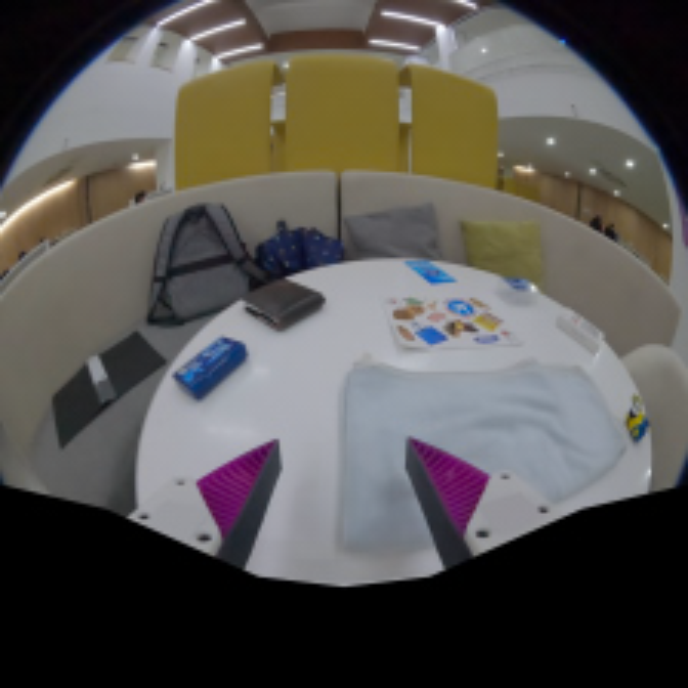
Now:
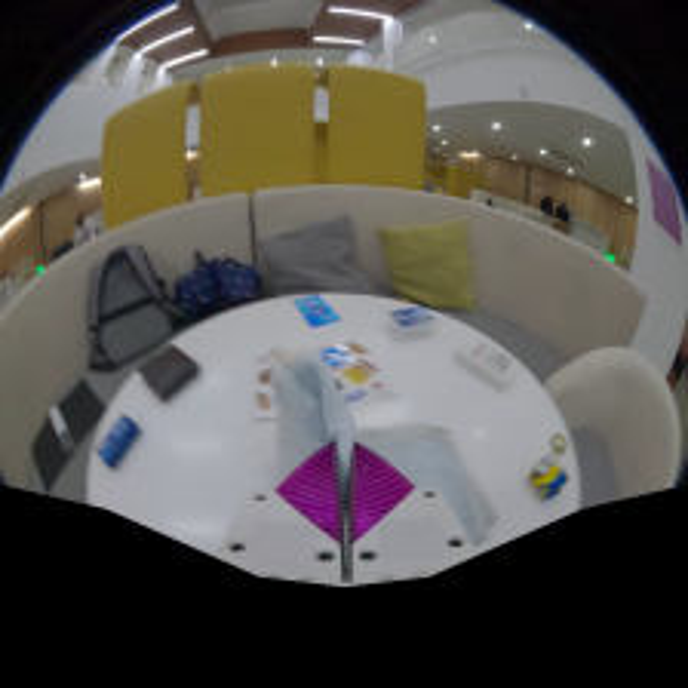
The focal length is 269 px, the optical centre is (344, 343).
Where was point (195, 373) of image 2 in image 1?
[319, 304]
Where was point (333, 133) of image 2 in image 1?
[414, 129]
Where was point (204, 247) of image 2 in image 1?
[288, 217]
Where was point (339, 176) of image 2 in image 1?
[421, 168]
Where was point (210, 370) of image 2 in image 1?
[333, 305]
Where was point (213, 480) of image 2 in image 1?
[359, 405]
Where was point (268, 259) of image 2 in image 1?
[354, 236]
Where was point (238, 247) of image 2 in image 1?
[323, 221]
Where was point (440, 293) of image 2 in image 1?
hidden
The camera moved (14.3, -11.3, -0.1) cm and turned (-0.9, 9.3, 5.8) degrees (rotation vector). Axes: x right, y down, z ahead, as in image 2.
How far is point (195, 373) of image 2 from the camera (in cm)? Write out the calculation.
In image 1: (319, 304)
Lens distortion: too large to triangulate
Depth by eye ≈ 41.3 cm
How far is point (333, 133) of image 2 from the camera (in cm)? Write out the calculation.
In image 1: (414, 129)
Lens distortion: too large to triangulate
Depth by eye ≈ 100.6 cm
